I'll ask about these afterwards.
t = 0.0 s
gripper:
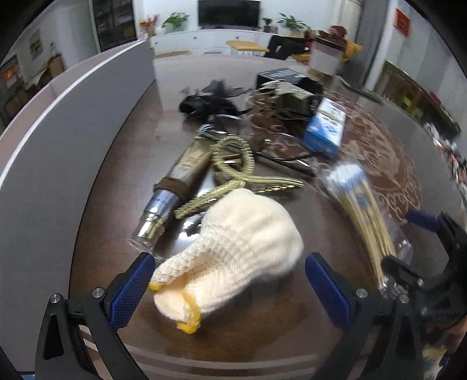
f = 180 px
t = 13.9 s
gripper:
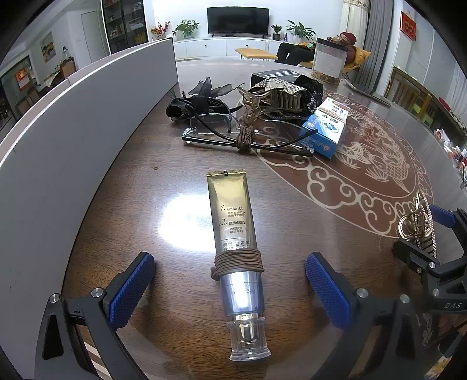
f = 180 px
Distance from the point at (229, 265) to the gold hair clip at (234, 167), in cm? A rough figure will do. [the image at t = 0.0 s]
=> approximately 8 cm
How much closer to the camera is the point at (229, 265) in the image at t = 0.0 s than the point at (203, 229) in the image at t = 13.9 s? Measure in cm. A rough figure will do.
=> 4 cm
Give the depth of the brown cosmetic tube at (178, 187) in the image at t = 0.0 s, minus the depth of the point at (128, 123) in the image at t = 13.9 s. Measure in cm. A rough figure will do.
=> -5 cm
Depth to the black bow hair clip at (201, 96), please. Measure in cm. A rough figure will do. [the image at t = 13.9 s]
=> approximately 18 cm
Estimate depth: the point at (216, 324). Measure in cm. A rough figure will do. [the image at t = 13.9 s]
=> approximately 9 cm
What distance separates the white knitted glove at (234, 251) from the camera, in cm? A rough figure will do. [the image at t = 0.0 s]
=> approximately 8 cm
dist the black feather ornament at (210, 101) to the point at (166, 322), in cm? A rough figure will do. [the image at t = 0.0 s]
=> approximately 21 cm
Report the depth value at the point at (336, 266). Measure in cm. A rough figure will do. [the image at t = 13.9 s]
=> approximately 11 cm
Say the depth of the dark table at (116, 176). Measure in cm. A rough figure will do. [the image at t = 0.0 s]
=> approximately 16 cm
